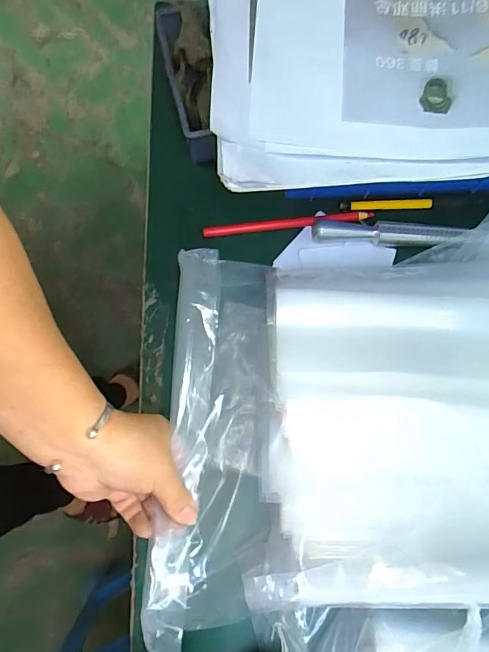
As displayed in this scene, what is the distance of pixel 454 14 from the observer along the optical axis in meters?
0.369

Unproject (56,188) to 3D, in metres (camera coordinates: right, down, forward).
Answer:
(-0.557, -0.409, 1.314)

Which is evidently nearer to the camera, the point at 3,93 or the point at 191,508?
the point at 191,508

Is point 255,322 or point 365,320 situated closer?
point 365,320

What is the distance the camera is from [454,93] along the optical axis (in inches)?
13.96

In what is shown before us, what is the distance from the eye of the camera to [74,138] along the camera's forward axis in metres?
1.301

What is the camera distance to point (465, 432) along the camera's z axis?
331 mm

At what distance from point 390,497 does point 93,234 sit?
1.130 meters

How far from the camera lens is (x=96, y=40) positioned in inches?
53.65

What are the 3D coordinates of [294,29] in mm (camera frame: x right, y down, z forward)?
(40, -238, 356)

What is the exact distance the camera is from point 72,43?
4.527 feet

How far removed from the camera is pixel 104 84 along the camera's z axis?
135.6cm

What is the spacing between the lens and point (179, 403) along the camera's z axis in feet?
1.175

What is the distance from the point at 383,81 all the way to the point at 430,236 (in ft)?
0.471

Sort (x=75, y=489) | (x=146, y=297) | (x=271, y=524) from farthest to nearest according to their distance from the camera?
(x=146, y=297) → (x=271, y=524) → (x=75, y=489)

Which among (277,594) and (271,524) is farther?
(271,524)

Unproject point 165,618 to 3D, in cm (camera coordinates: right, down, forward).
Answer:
(-5.5, 20.5, 31.1)

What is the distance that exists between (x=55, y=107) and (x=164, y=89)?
1.090 m

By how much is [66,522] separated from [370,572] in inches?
34.56

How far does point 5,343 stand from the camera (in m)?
0.256

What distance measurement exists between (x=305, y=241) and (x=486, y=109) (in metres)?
0.180

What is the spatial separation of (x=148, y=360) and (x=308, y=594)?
226mm

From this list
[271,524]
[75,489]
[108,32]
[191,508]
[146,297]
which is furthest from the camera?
[108,32]
